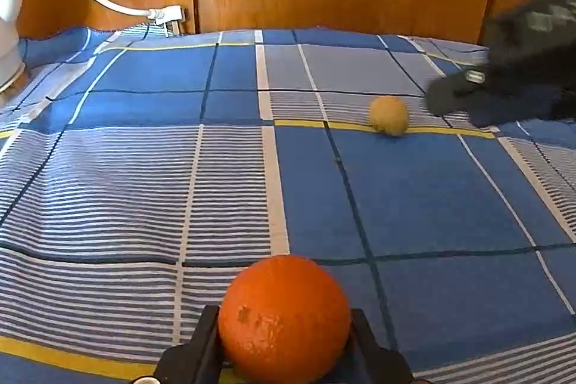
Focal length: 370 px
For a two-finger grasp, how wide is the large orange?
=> 3.7 cm.
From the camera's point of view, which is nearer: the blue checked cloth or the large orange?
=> The large orange.
